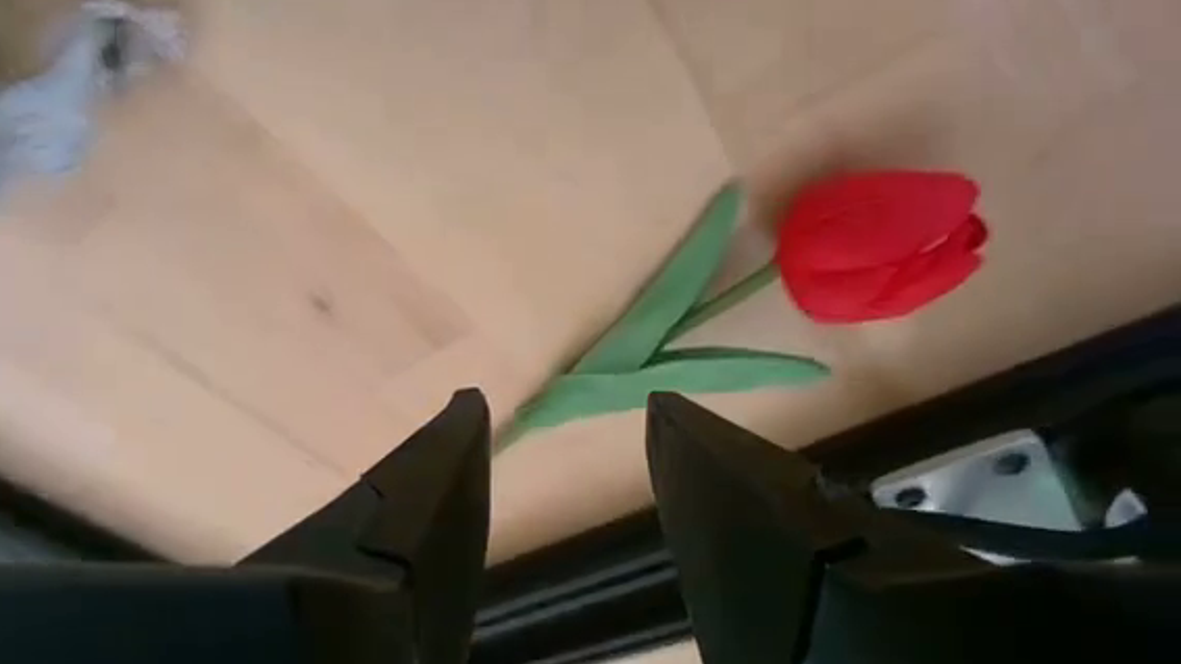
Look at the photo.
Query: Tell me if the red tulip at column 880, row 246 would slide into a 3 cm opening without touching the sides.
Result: nope
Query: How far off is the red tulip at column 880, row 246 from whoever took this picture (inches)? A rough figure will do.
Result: 6 in
